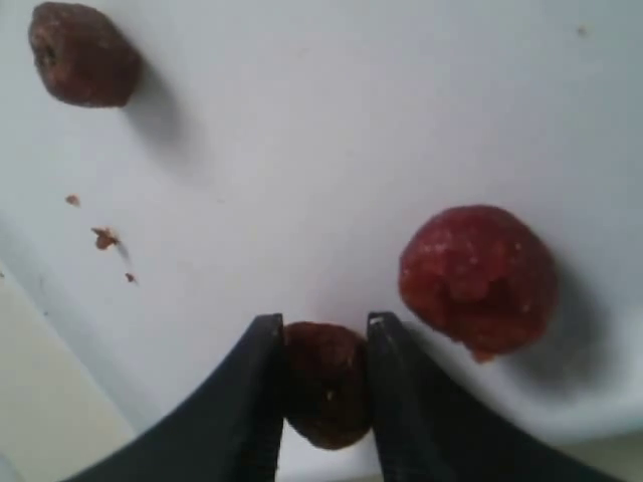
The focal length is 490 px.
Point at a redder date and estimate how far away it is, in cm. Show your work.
Pixel: (477, 276)
Edge pixels: (443, 332), (523, 223)
Size in pixels = sqrt((523 - 443)**2 + (332 - 223)**2) = 135 px
True size ~ 2.5 cm
Depth = focal length * true size / size in pixels = 490 * 2.5 / 135 = 9.1 cm
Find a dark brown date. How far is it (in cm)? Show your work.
Pixel: (324, 383)
Edge pixels: (289, 386), (367, 386)
Size in pixels = 367 - 289 = 78 px
True size ~ 1.7 cm
Depth = focal length * true size / size in pixels = 490 * 1.7 / 78 = 10.7 cm
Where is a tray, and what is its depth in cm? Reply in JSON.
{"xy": [332, 121], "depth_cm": 11.1}
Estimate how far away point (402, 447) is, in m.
0.081
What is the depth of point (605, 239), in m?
0.094
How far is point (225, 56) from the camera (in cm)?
11.7
